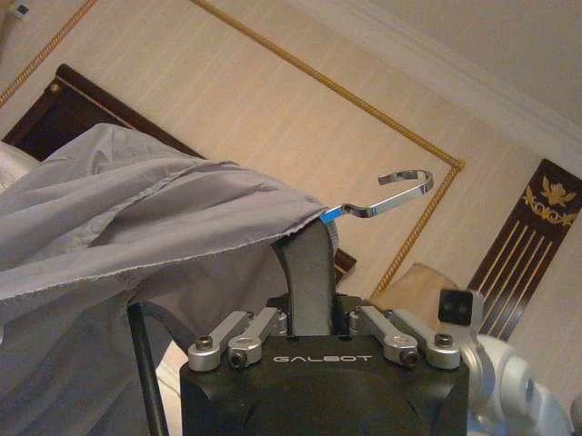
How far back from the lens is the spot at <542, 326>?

185.3 cm

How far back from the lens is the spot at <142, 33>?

214.1 cm

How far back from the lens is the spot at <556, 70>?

181.6 cm

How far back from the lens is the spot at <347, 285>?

187.3 cm

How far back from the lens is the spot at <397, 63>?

211.9 cm

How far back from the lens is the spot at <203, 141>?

201.9 cm

